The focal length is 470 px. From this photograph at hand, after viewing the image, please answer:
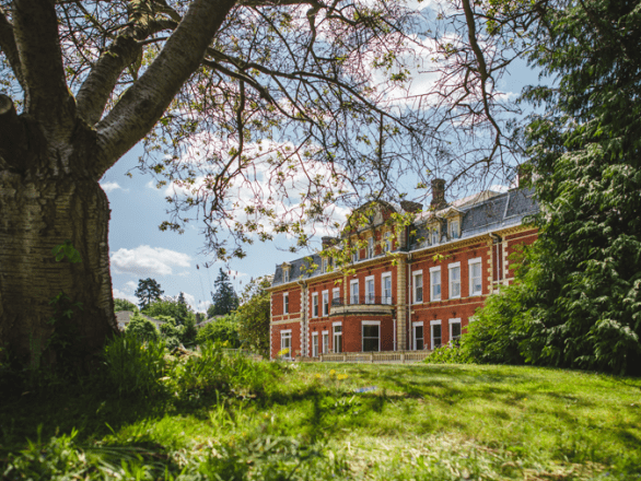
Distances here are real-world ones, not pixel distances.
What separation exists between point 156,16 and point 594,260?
9.92 m

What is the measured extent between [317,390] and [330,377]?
0.66 metres

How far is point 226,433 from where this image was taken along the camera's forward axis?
3365 millimetres

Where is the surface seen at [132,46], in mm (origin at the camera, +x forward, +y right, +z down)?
(6388, -2573, -2662)

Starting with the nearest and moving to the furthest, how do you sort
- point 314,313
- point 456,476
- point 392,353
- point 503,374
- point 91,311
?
1. point 456,476
2. point 91,311
3. point 503,374
4. point 392,353
5. point 314,313

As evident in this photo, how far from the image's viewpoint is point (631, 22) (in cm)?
991

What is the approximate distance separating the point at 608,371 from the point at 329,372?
8055 mm

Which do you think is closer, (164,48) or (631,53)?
(164,48)

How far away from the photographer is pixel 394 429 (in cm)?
387

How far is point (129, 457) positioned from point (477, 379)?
204 inches

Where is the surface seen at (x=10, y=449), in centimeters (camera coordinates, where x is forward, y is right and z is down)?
(275, -183, 124)

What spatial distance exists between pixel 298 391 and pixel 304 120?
21.4ft

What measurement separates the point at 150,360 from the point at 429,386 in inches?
126

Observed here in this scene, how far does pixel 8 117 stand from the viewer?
430 cm

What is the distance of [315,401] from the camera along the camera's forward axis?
14.4 ft

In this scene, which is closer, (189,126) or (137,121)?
(137,121)

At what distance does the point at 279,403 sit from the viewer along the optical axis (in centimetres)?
430

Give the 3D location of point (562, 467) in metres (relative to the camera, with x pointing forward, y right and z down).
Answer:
(3.27, 1.69, 1.58)

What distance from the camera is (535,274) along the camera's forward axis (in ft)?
38.9

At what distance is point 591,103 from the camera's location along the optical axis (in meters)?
11.7

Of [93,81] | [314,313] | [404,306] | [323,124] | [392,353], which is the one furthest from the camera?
[314,313]

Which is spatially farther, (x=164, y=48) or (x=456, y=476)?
(x=164, y=48)

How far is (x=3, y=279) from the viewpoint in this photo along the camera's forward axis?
4557mm
